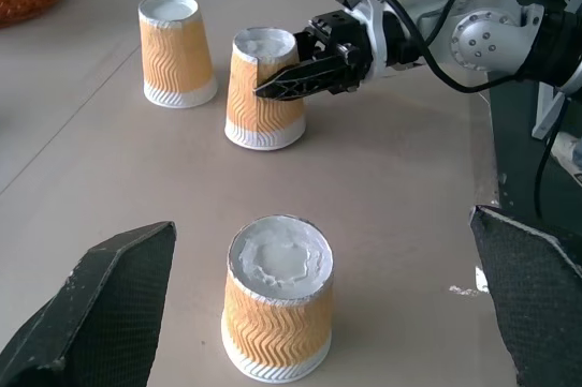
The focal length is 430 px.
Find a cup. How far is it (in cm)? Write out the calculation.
Location: (175, 55)
Edge pixels: (142, 53), (208, 49)
Apparent size = sqrt((208 - 142)^2 + (53 - 49)^2) = 66 px
Actual size: about 5.7 cm
Depth = focal length * actual size / apparent size = 430 * 5.7 / 66 = 37.1 cm
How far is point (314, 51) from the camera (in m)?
0.347
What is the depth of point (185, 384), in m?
0.247
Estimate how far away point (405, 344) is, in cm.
26.8
